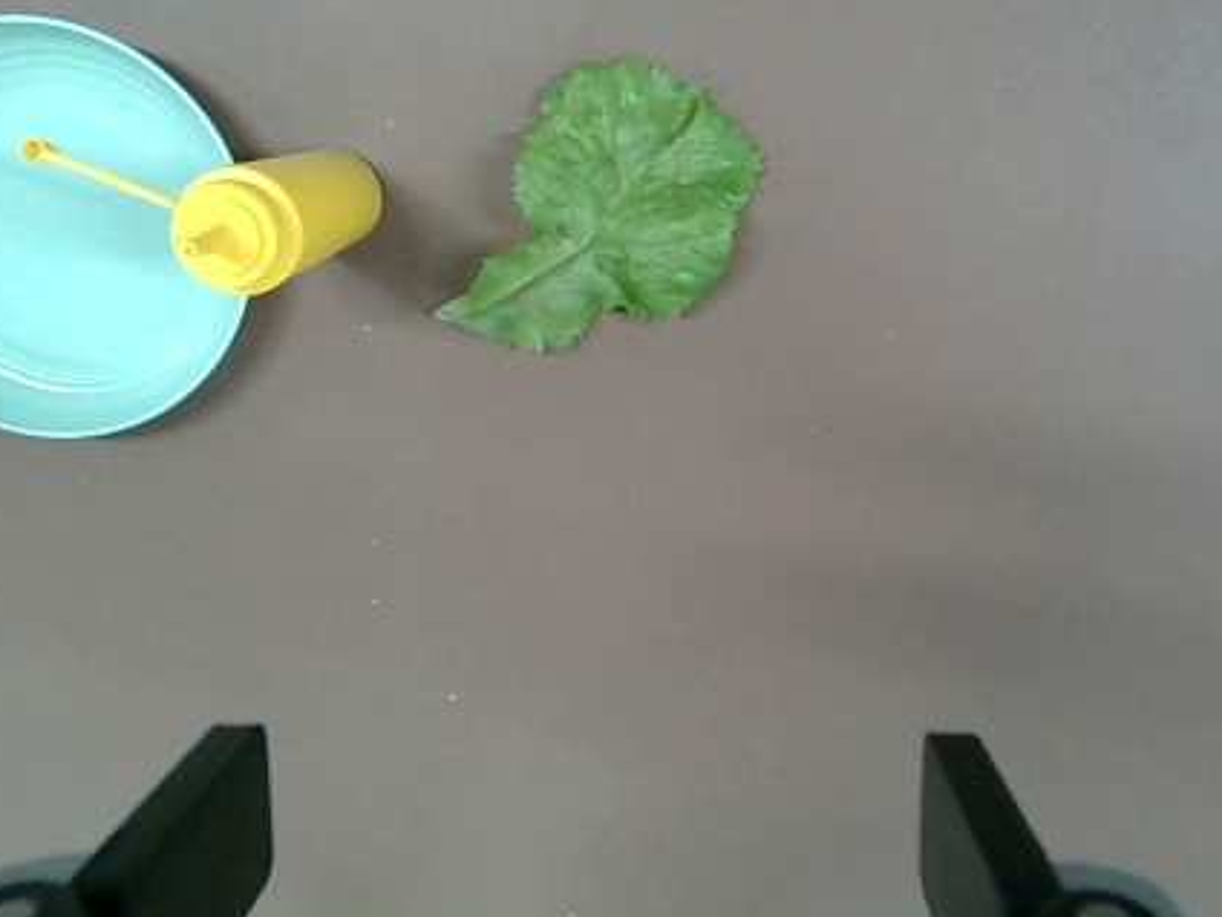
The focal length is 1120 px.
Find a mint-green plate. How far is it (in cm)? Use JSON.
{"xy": [27, 289], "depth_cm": 54.3}
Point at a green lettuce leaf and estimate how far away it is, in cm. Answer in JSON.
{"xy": [635, 180], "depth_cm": 53.6}
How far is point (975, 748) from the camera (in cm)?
13.8
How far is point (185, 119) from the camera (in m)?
0.520
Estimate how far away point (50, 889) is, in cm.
11.0
